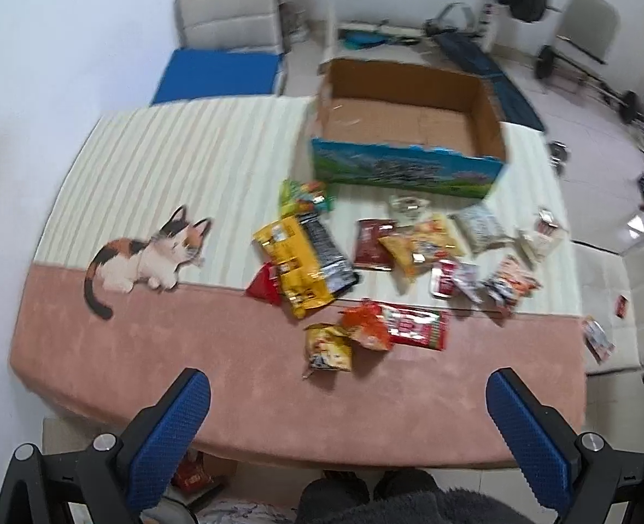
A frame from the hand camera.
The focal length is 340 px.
Depth ordering question: the surface at (x=198, y=37) in front of the surface at (x=449, y=38) relative to the camera? True or false?
Answer:
true
nearer the camera? the surface at (x=180, y=19) or the surface at (x=85, y=360)
Reply in plain English.
Answer:
That would be the surface at (x=85, y=360).
closer one? the surface at (x=321, y=242) / the surface at (x=399, y=5)
Reply in plain English.
Answer:
The surface at (x=321, y=242) is closest.
how far is it the surface at (x=321, y=242) to the surface at (x=198, y=37)
Reply in plain English.
Answer:
The distance is about 102.4 cm.
does the surface at (x=616, y=156) exceed 81 cm in distance from the camera
True or false?
Answer:
true
